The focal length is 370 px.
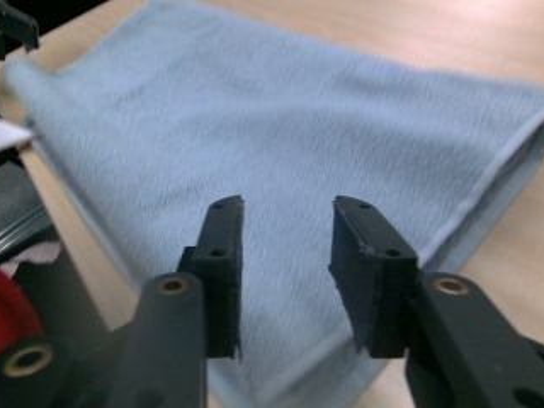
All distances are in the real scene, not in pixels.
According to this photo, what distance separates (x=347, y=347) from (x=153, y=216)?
133mm

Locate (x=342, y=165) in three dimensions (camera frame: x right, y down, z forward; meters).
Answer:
(0.041, -0.023, 0.221)

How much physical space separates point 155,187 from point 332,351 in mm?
147

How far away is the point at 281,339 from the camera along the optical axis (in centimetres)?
15.6

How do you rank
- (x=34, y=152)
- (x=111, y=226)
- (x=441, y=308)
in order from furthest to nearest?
(x=34, y=152) → (x=111, y=226) → (x=441, y=308)

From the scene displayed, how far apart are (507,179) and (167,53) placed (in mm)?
284

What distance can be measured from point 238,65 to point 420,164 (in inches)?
6.80

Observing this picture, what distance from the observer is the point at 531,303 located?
16.2cm

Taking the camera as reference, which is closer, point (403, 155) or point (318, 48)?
point (403, 155)

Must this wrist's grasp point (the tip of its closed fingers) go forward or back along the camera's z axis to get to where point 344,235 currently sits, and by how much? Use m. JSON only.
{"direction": "back", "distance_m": 0.026}

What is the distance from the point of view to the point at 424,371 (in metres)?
0.065

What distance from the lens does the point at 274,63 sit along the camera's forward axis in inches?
11.56

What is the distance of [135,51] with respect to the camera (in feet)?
1.129

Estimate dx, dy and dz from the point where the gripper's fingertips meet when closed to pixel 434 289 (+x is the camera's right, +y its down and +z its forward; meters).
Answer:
(0.025, 0.009, -0.046)

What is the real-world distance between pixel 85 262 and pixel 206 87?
16.1 cm

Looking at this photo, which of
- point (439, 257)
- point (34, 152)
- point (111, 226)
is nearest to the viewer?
point (439, 257)

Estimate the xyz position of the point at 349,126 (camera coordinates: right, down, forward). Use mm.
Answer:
(48, -48, 231)

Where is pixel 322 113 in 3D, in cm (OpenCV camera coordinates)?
(3.2, -5.9, 24.3)

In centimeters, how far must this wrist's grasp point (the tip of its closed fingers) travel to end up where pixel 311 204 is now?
9.8

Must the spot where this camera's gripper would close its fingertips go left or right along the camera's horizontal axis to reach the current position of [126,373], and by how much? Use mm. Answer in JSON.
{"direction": "left", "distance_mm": 23}

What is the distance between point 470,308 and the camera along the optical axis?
6.2 cm

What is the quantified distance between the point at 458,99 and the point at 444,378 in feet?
0.679

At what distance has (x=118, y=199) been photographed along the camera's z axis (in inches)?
8.98

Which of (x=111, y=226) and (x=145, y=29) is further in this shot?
(x=145, y=29)

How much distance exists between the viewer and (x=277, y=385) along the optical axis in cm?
14.2

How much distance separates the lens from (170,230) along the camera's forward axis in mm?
210
